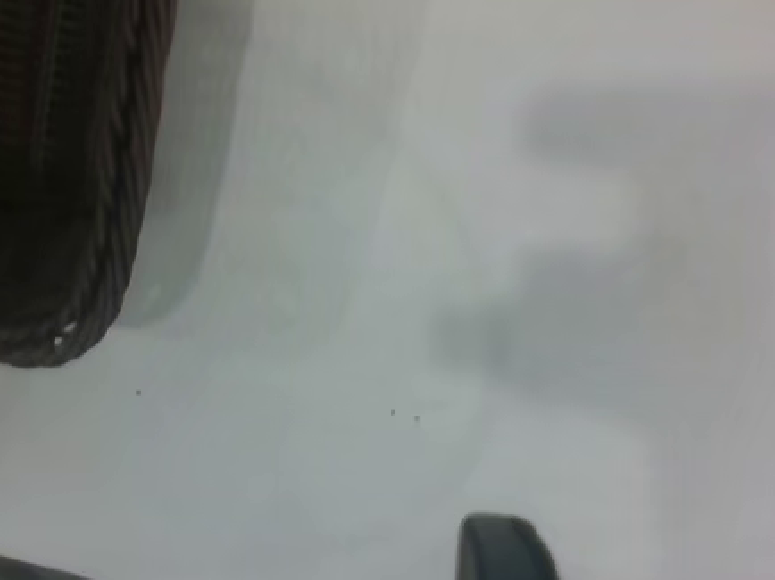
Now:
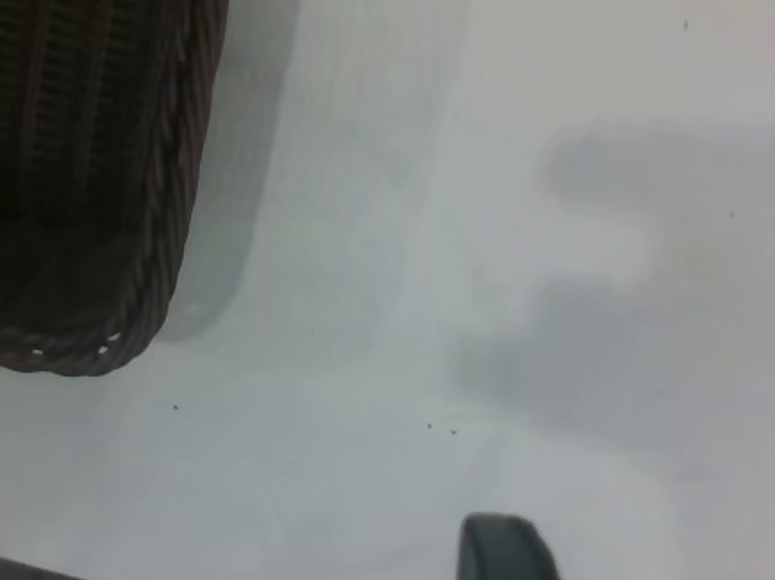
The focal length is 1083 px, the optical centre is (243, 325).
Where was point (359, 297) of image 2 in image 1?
[320, 281]
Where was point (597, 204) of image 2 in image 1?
[556, 186]
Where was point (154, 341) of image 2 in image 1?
[111, 330]
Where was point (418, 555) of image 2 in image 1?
[381, 539]
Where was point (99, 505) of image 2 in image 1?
[61, 493]
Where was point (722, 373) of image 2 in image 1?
[681, 354]
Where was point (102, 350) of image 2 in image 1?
[58, 341]
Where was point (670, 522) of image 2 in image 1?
[630, 502]
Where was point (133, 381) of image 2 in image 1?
[93, 368]
